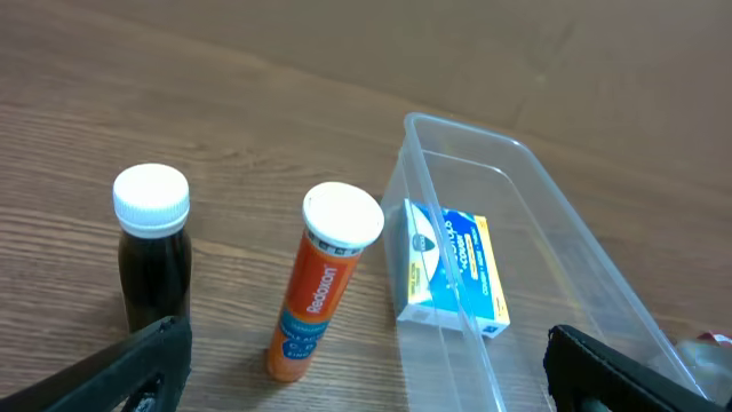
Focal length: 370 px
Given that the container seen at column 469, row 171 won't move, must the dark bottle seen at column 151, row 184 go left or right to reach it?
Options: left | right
right

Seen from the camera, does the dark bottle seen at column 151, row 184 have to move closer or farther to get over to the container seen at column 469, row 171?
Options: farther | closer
farther

